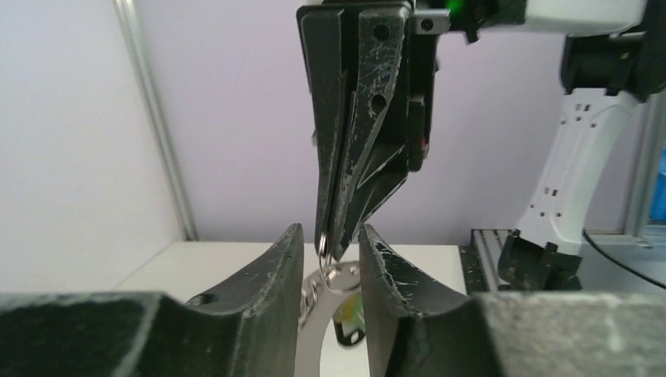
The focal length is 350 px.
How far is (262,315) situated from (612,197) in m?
0.835

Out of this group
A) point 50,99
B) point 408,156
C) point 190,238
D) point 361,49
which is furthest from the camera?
point 190,238

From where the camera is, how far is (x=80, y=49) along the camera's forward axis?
668 millimetres

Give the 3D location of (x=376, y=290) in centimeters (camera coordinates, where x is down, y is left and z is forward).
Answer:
(2.5, -1.1, 8.6)

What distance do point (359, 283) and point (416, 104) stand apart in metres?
0.102

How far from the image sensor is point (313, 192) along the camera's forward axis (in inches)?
33.07

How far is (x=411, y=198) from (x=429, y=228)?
85 millimetres

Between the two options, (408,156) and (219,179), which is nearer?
(408,156)

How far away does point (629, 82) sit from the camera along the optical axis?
0.374m

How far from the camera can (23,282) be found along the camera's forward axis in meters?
0.566

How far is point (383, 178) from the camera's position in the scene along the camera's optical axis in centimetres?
21.3

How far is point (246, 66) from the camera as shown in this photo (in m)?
0.769

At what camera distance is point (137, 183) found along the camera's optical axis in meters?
0.796

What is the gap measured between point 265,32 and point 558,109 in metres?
0.602

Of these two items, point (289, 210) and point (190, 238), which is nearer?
point (289, 210)

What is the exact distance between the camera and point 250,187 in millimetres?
871

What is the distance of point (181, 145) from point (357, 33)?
80.2cm

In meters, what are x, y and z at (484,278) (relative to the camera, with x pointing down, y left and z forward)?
(0.163, -0.275, 0.630)

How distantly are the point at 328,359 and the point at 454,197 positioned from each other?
44.6 cm

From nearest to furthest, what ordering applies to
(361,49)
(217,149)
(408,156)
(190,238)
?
1. (361,49)
2. (408,156)
3. (217,149)
4. (190,238)

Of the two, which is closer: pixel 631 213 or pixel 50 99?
pixel 50 99

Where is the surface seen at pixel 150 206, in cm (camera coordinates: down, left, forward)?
(4.4, 43.3, 83.3)

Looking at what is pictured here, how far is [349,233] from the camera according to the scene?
0.588 ft
